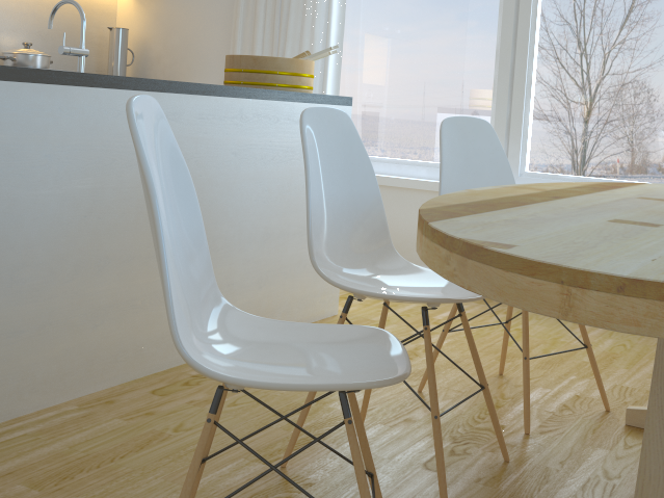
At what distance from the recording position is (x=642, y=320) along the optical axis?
108 cm

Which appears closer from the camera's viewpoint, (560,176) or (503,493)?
(503,493)

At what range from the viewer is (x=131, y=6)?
5.85 m

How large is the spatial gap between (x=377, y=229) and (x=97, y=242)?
0.84 meters

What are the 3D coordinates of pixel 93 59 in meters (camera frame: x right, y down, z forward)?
(-1.52, -1.20, 5.81)

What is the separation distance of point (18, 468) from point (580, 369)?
2.03m

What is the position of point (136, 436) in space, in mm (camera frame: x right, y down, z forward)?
(-515, 489, 2509)

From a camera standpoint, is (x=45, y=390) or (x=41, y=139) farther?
(x=45, y=390)

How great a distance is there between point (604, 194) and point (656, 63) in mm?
2338

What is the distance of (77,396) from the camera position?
109 inches

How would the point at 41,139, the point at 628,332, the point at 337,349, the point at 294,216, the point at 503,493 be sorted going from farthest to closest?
1. the point at 294,216
2. the point at 41,139
3. the point at 503,493
4. the point at 337,349
5. the point at 628,332

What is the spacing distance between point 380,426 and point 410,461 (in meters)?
0.25

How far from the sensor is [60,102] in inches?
100

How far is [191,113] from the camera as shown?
303cm

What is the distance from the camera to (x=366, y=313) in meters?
4.13

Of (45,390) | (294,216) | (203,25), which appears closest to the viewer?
(45,390)

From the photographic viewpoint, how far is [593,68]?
14.7ft

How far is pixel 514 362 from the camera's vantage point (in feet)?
11.4

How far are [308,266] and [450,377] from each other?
85 centimetres

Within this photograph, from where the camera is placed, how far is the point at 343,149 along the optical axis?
250 centimetres

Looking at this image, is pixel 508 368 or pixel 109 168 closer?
pixel 109 168

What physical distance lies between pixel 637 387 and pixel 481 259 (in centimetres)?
222

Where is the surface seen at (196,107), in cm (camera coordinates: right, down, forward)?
(-45, -47, 304)
